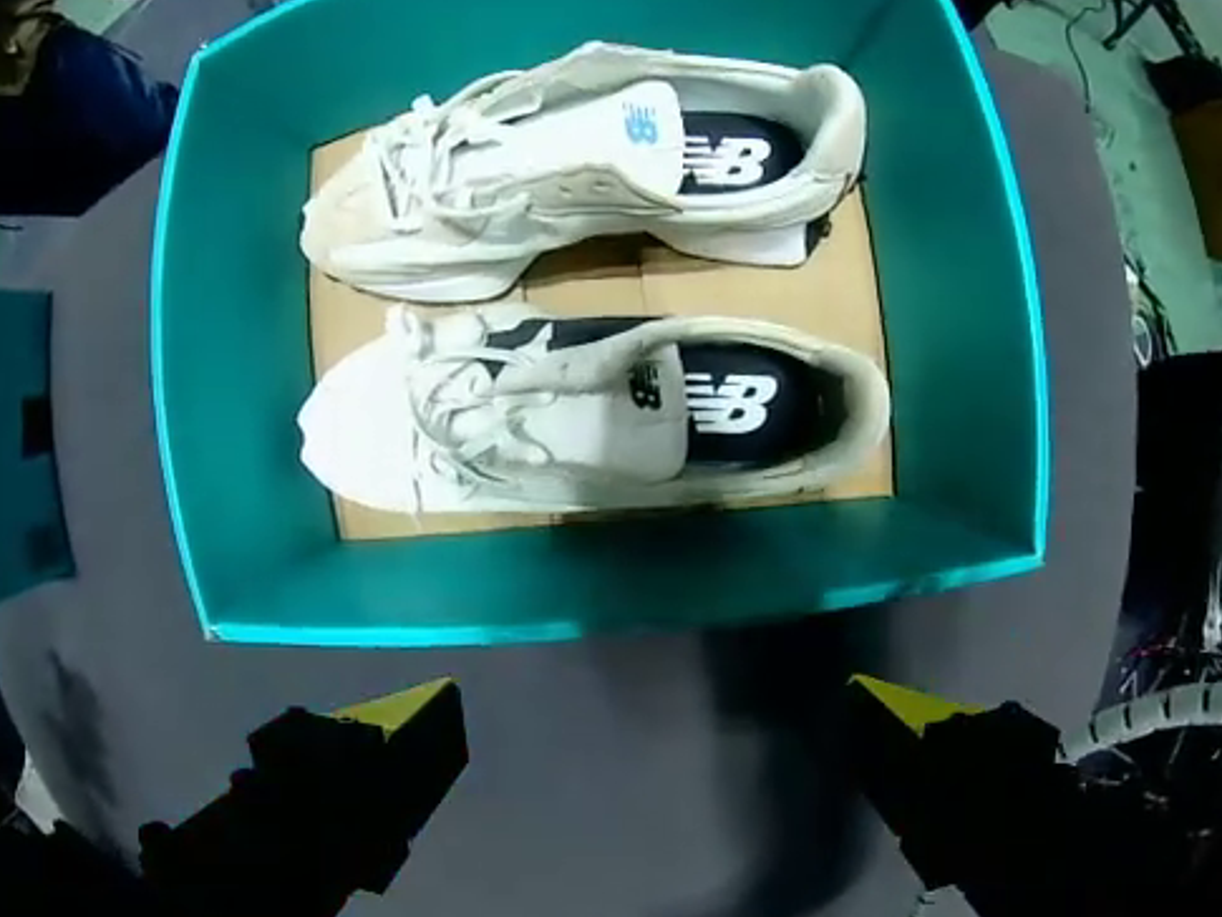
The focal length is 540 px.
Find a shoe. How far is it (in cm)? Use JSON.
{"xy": [487, 409], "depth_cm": 20.9}
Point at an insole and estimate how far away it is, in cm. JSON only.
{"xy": [734, 149], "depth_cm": 22.8}
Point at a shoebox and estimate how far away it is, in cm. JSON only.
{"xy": [285, 565], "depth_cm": 23.9}
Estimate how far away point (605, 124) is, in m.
0.205
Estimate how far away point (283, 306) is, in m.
0.245
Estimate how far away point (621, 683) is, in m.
0.334
